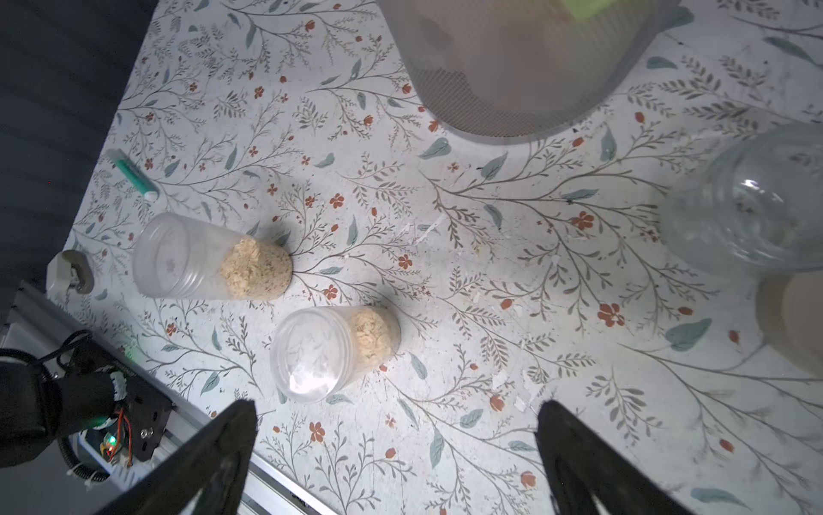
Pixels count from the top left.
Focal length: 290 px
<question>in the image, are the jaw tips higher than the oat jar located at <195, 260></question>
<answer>no</answer>
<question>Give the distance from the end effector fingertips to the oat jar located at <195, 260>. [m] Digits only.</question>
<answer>0.207</answer>
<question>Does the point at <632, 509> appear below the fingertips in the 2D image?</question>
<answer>yes</answer>
